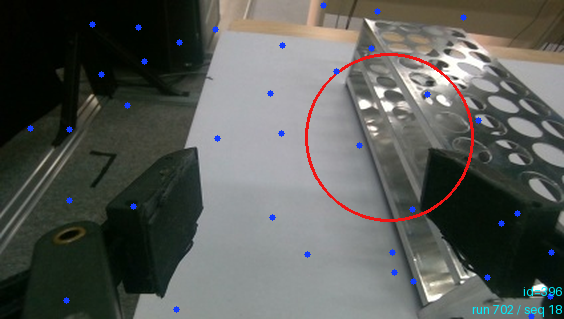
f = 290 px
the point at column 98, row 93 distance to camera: 132.9 centimetres
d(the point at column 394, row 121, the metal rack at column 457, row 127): 5.1 centimetres
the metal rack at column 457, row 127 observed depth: 16.4 centimetres
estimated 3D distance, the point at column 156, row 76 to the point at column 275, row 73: 119.0 centimetres
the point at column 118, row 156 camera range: 109.9 centimetres
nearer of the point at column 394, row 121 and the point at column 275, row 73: the point at column 394, row 121
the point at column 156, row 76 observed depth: 133.1 centimetres
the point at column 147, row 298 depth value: 15.1 centimetres
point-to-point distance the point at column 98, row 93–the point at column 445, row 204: 156.3 centimetres
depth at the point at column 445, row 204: 9.2 centimetres
